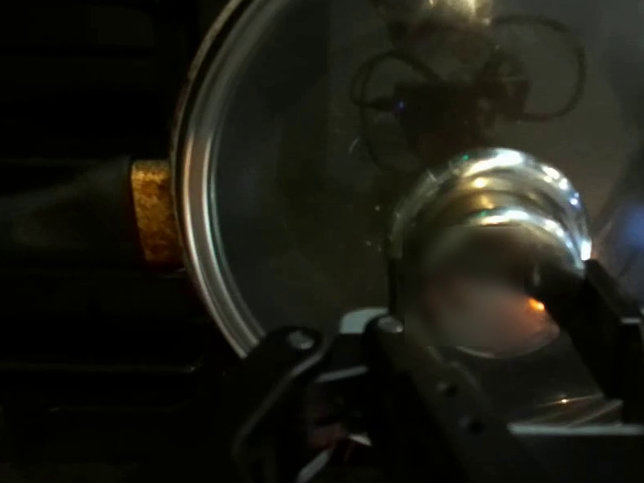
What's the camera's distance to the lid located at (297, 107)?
183 mm

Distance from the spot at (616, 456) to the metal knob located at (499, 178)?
90 mm

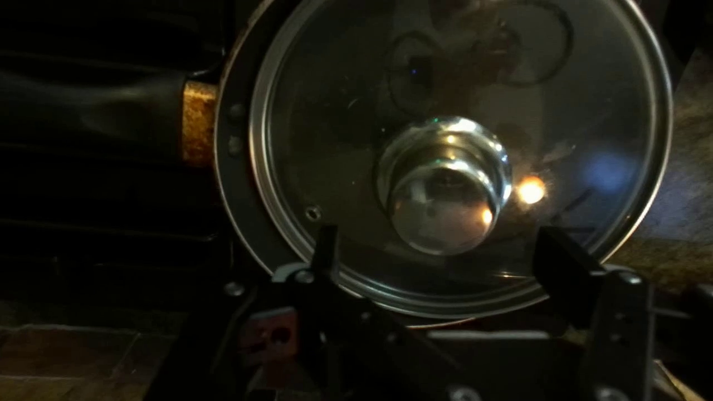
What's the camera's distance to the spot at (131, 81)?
182 mm

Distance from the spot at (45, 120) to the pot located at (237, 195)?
86 mm

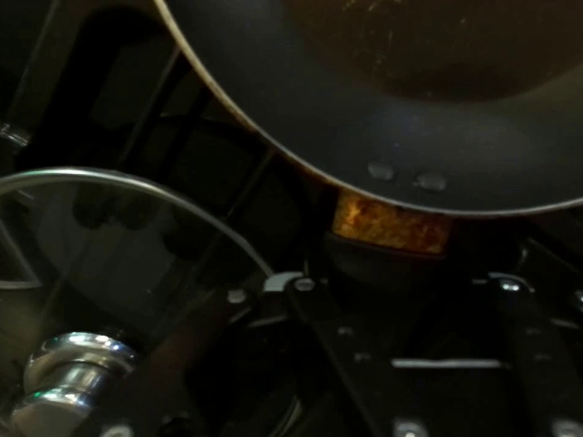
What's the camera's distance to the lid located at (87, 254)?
204 mm

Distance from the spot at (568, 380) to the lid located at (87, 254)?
189 mm

